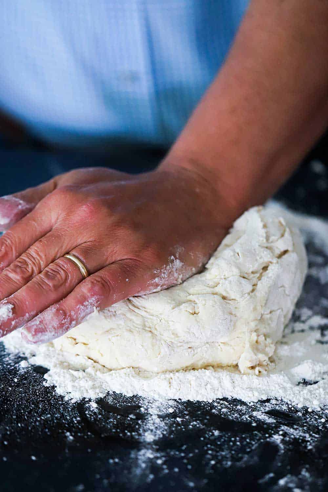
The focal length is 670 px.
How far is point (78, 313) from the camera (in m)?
0.36
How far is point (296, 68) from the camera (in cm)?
45.0
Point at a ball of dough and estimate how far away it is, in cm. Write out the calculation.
Position in the image: (206, 307)
Opposite edges: (58, 349), (304, 260)
Size in the image = √((304 - 58)² + (349 - 260)²) = 262 px
Physical size ≈ 15.5 cm
Distance from the camera = focal length × physical size / size in the image = 670 × 15.5 / 262 = 39.6 cm
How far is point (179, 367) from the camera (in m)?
0.39
